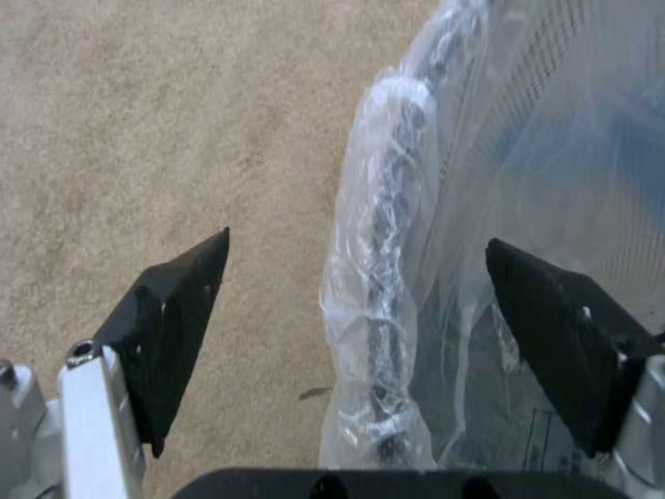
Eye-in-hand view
### Estimate depth: pixel 82,314.
34.7 centimetres

### If I drew a straight line from pixel 213,120 to pixel 607,143, how long would it be?
38.0 centimetres

### Depth comparison between pixel 86,299 and pixel 607,143: which is farther?
Pixel 86,299

### How far from the camera would you say pixel 236,174 is?
38.3 centimetres

